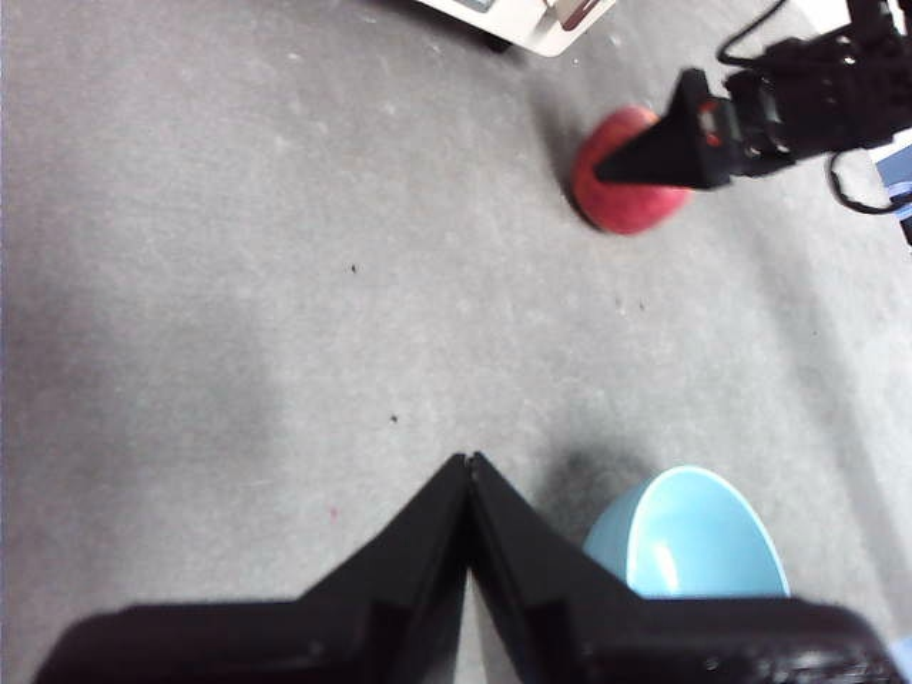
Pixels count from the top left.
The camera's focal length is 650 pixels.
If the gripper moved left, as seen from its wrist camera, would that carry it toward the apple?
no
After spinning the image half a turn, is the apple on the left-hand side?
yes
